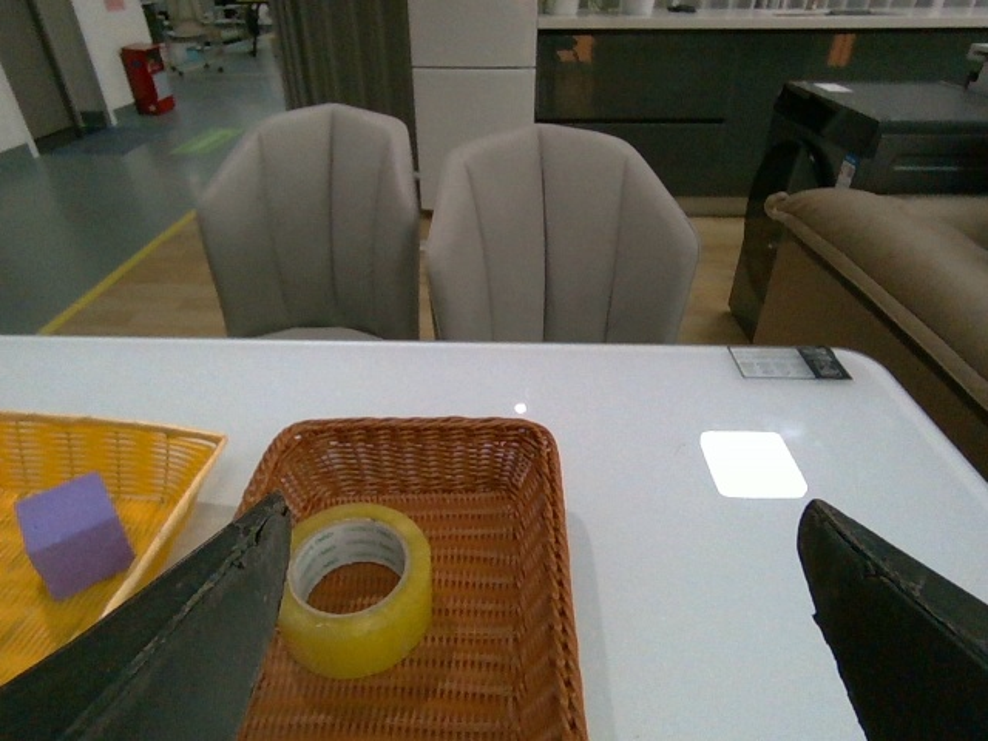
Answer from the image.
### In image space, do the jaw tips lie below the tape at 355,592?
No.

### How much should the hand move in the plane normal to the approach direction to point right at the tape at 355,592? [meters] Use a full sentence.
The in-plane displacement from the gripper axis to the tape at 355,592 amounts to 0.113 meters left and 0.302 meters down.

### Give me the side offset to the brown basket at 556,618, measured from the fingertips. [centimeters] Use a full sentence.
Measured sideways from the fingers, the position of the brown basket at 556,618 is 3.0 centimeters right.

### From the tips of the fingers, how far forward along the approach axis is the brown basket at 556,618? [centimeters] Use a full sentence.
The forward distance from the fingertips along the approach axis to the brown basket at 556,618 is 18.3 centimeters.

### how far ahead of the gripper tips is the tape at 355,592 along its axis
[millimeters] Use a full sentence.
Along the tool axis, the tape at 355,592 sits beyond the tool tip by 243 millimeters.

